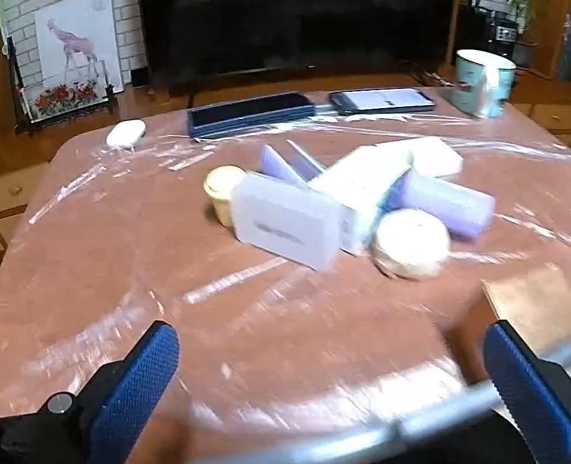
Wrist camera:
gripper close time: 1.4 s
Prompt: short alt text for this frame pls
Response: Assorted small items on a brown table

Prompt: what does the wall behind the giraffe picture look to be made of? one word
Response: Brick

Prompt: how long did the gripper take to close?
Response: 1.4 s

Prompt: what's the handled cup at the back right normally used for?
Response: holding drinks

Prompt: The spot at column 352, row 341 or the spot at column 365, row 44: which one is farther away from the camera?
Response: The spot at column 365, row 44

Prompt: For the brown cardboard box at column 530, row 309 and the spot at column 507, row 240, whose distance to the camera is larger?
Response: The spot at column 507, row 240

